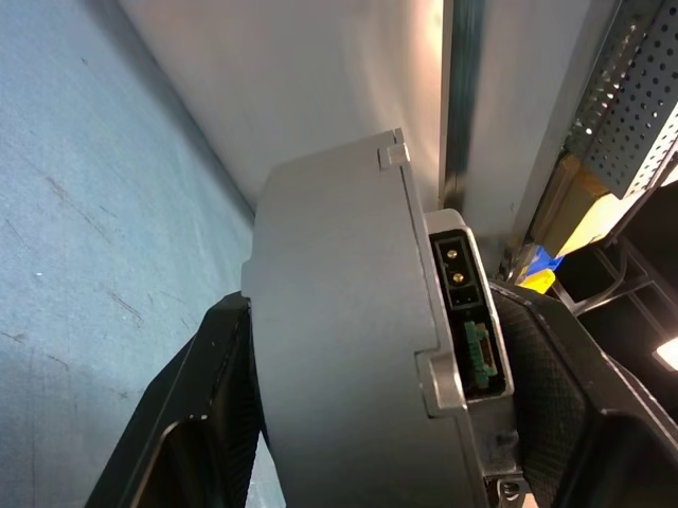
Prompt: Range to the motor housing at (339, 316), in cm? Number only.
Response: 6.9

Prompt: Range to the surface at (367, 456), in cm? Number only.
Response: 6.4

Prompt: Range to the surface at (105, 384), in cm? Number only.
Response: 18.2

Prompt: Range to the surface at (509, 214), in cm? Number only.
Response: 76.1

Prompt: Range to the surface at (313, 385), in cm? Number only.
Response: 6.7

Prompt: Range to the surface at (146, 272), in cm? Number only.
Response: 26.3

